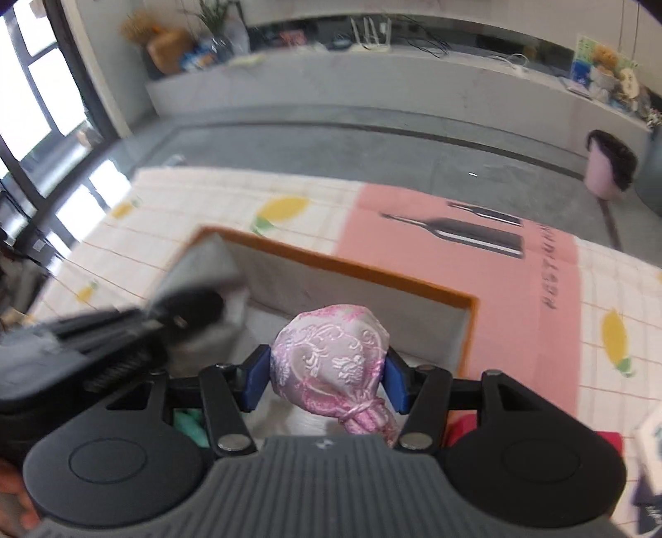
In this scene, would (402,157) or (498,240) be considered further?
(402,157)

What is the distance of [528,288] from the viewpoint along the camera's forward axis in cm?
27.7

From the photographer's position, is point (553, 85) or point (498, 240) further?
point (553, 85)

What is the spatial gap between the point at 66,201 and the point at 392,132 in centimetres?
207.2

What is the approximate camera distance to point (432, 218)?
34.4 cm

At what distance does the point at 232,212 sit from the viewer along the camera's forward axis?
1.322 ft

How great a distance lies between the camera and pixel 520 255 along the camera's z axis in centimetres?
29.8

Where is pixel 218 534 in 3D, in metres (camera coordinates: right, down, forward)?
(-0.017, 0.040, 0.034)

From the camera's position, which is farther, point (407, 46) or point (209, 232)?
point (407, 46)

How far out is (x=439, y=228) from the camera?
335 millimetres

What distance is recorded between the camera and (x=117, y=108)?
1.587 metres

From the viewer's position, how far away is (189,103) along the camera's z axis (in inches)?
65.67

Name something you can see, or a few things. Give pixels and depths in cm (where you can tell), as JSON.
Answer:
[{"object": "pink embroidered pouch", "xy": [331, 364], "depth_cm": 11.9}, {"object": "grey pouch", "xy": [198, 265]}]

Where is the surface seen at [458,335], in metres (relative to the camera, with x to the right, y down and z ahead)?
(0.088, 0.038, 0.190)

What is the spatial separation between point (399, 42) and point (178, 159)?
1.271 m

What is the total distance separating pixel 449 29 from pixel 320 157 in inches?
39.94

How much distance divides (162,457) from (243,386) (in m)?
0.053

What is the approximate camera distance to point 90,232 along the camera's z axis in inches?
18.02
